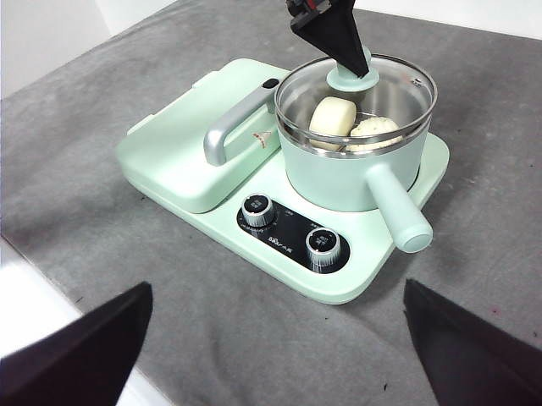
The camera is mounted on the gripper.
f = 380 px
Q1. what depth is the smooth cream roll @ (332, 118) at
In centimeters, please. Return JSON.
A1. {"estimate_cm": 40.4}

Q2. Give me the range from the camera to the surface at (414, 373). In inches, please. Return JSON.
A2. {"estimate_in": 13.6}

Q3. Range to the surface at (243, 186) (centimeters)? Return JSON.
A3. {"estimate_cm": 45.1}

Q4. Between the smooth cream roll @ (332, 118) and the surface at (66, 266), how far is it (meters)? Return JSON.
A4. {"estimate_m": 0.370}

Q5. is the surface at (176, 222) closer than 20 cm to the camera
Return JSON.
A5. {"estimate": false}

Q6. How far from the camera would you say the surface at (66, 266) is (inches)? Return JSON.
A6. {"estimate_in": 18.8}

